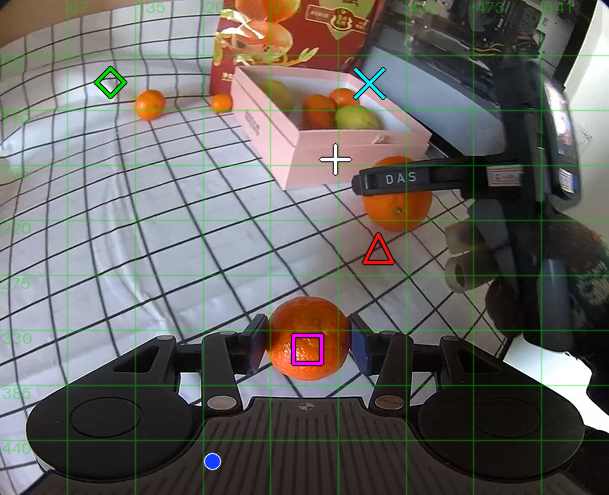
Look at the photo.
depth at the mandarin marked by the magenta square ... 12.1 cm
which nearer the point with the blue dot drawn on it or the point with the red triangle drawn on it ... The point with the blue dot drawn on it
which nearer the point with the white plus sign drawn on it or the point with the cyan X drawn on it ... The point with the white plus sign drawn on it
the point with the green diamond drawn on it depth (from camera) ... 25.8 cm
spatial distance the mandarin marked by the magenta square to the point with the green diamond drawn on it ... 39.3 cm
